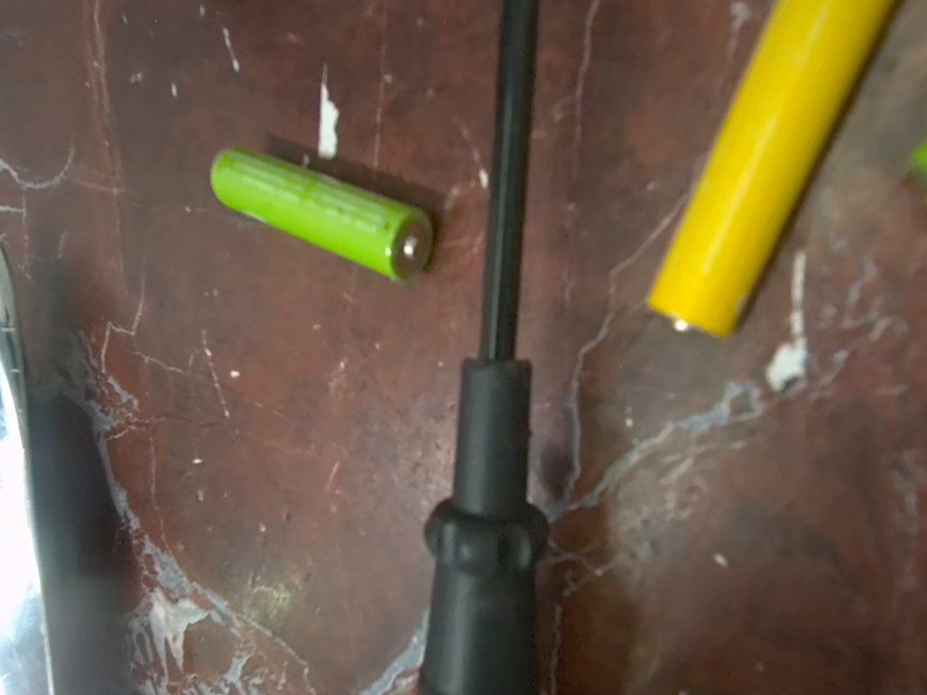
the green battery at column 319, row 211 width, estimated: 0.011 metres
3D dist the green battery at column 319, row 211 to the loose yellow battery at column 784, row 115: 0.065 metres
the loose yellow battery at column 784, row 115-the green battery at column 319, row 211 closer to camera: the loose yellow battery
